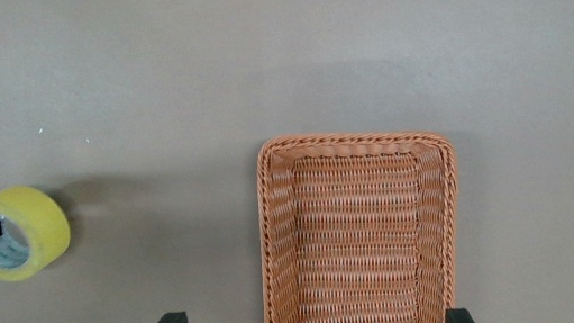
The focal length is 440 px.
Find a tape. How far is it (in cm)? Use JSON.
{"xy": [25, 231], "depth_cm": 52.3}
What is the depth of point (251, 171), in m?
0.592
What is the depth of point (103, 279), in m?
0.612
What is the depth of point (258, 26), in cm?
56.9
